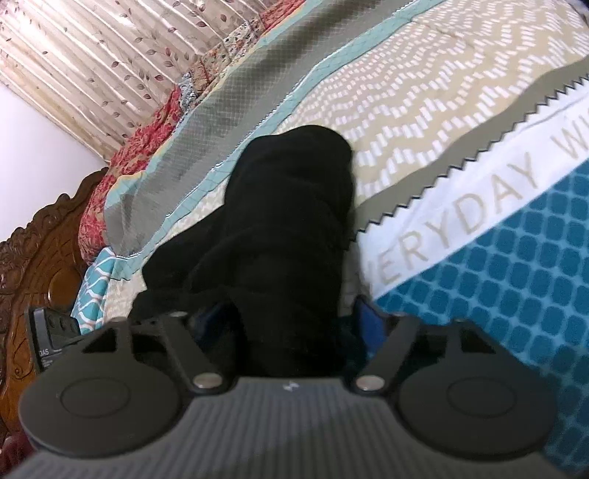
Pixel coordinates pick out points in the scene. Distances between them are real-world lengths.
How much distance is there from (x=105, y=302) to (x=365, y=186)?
937mm

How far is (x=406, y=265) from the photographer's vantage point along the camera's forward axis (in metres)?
0.128

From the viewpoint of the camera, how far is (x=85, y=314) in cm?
71.2

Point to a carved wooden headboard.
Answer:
(40, 251)

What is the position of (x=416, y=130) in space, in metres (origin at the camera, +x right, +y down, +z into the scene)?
(0.088, -0.074, 0.167)

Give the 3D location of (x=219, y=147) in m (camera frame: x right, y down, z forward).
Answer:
(-0.169, -0.217, 0.631)

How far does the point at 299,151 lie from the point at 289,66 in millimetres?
463

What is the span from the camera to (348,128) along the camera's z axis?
23.6cm

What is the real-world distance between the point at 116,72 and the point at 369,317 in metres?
1.660

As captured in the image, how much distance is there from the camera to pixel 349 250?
0.159m

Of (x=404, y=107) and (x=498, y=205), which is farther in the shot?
(x=404, y=107)

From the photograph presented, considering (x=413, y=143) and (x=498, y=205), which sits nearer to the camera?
(x=498, y=205)

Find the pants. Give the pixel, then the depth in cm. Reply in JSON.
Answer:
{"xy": [290, 228], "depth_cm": 14.1}

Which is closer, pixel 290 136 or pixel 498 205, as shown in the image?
pixel 498 205

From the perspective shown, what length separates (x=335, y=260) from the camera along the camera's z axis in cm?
14.3

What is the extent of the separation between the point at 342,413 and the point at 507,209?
0.365 feet

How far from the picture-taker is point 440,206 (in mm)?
127

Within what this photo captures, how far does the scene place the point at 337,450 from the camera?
37 millimetres

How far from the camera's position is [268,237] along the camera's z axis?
0.138 m
